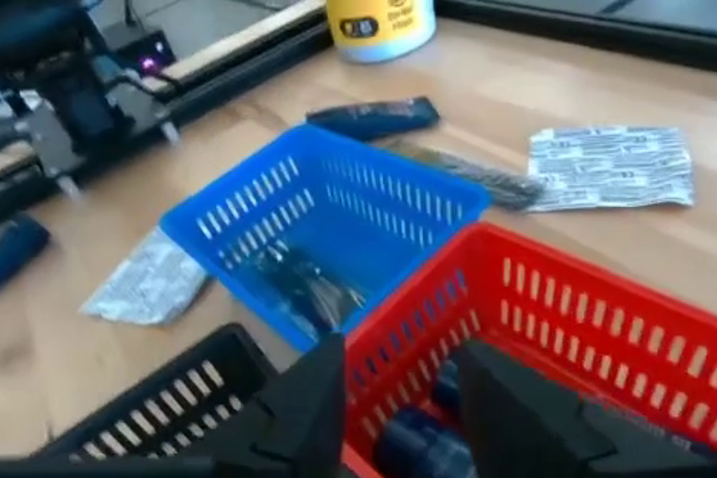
Report the red basket at x=716, y=382's offset above or below the gripper's aim line in the tool frame. No need to be exact.
=> Down by 38 mm.
teleop check: sideways distance from claw to the red basket at x=716, y=382? No need to be exact.
=> Right by 110 mm.
Give me the in-plane correction for aiming the gripper at the black basket at x=198, y=389. No need to be exact.
=> Left by 82 mm / down by 69 mm.
Distance of the blue basket at x=368, y=209 from the gripper fingertips? No need to be exact.
=> Approx. 206 mm.
How far forward until the jaws are level with the black basket at x=198, y=389? No need to be exact.
=> Approx. 89 mm.
How far should the end effector advance along its axis to be level with the red basket at x=716, y=382? No need to be exact.
=> Approx. 48 mm.
